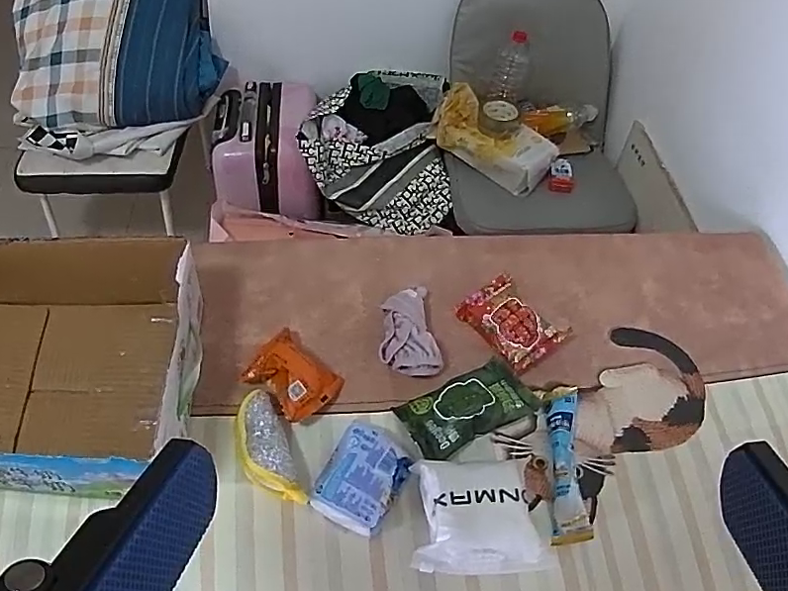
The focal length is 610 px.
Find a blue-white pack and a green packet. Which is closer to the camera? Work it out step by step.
Blue-white pack: pixel (361, 474), depth ~ 53.2 cm
Green packet: pixel (465, 406), depth ~ 60.4 cm
Compare the depths: 53.2 < 60.4
Closer to the camera: blue-white pack
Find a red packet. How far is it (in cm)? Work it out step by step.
Pixel: (513, 328)
Endpoints: (476, 291), (545, 356)
Span in pixels = sqrt((545 - 476)**2 + (356 - 291)**2) = 95 px
Real span ~ 11.0 cm
Distance from the camera = focal length * real span / span in pixels = 610 * 11.0 / 95 = 70.6 cm
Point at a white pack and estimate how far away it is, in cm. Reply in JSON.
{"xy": [481, 516], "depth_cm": 50.8}
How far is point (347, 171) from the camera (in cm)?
129.2
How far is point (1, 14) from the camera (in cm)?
238.9
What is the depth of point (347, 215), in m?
1.306
